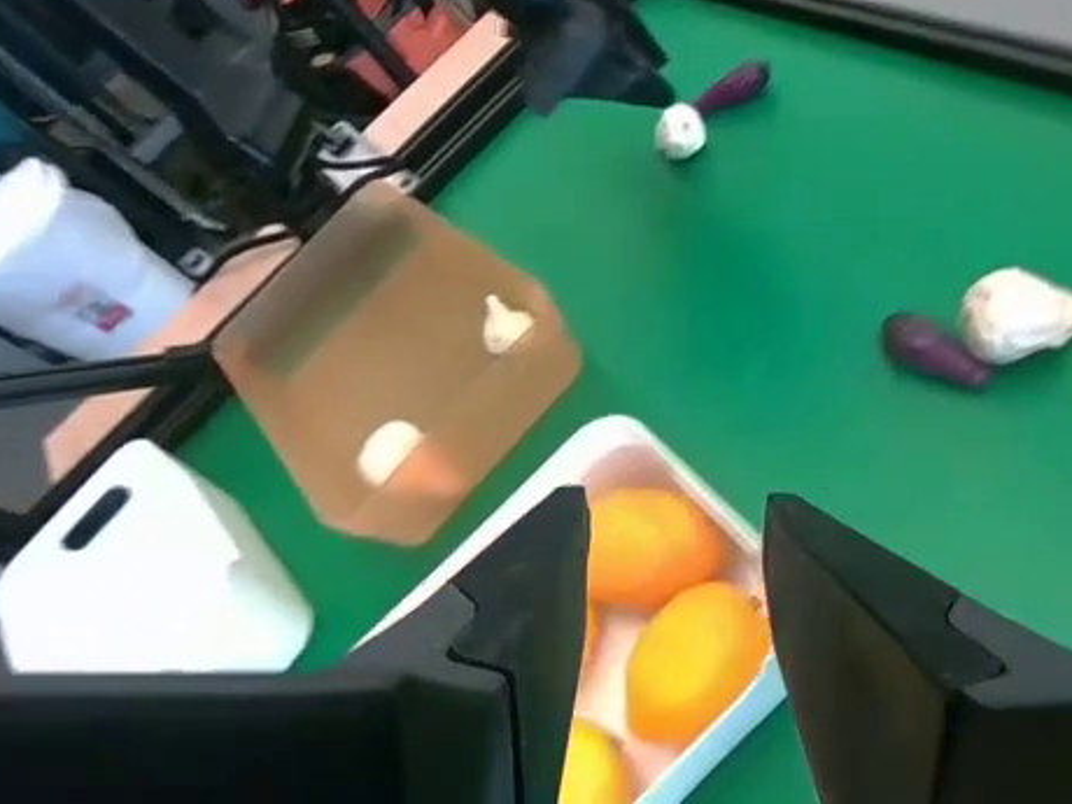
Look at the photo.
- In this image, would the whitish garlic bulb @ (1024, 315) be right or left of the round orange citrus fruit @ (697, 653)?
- Right
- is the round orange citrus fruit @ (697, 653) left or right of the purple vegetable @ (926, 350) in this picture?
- Left
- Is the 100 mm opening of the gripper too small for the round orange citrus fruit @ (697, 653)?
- No
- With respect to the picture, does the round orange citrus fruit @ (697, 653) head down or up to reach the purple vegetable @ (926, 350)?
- Up
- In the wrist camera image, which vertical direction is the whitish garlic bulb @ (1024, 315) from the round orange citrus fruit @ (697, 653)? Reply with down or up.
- Up
